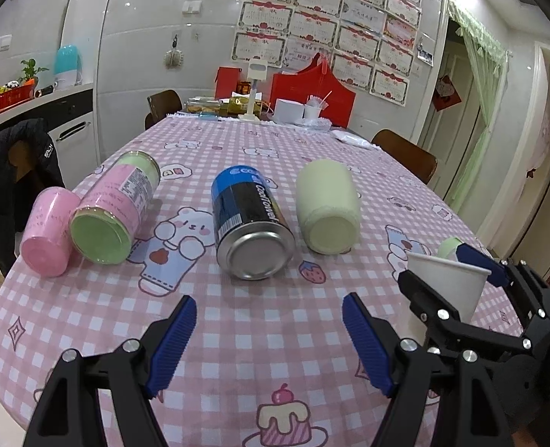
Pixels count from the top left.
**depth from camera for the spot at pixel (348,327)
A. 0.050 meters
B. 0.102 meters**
B

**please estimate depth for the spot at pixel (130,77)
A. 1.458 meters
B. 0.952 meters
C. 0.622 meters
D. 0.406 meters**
B

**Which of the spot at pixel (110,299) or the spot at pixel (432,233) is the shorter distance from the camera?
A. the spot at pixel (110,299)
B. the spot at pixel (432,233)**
A

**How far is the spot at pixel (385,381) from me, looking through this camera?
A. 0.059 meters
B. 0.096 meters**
A

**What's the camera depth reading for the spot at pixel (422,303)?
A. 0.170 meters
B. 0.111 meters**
B

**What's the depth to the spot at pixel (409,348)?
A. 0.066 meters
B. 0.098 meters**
A

